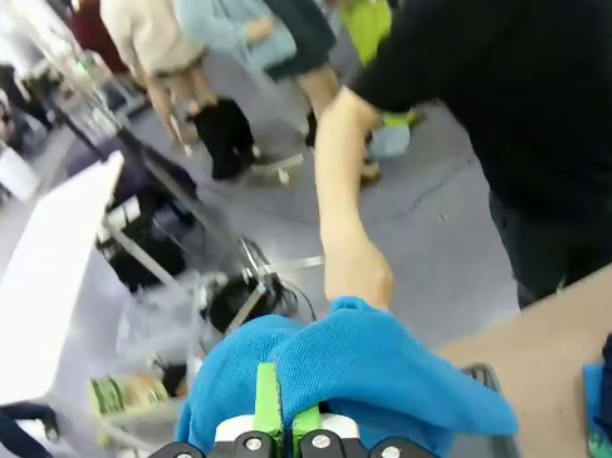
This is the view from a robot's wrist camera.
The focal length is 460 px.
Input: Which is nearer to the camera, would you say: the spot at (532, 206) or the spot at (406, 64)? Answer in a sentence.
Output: Depth-wise, of the spot at (532, 206) and the spot at (406, 64), the nearer is the spot at (406, 64).
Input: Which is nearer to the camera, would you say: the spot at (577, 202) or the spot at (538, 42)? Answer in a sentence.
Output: Depth-wise, of the spot at (577, 202) and the spot at (538, 42), the nearer is the spot at (538, 42).
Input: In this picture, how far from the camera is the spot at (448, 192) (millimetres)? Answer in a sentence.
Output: In this image, the depth of the spot at (448, 192) is roughly 2091 mm.
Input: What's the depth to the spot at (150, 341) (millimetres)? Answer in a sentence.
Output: From the lens, the spot at (150, 341) is about 2104 mm away.
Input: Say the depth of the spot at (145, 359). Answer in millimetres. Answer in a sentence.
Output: Seen from the camera, the spot at (145, 359) lies at a depth of 2054 mm.
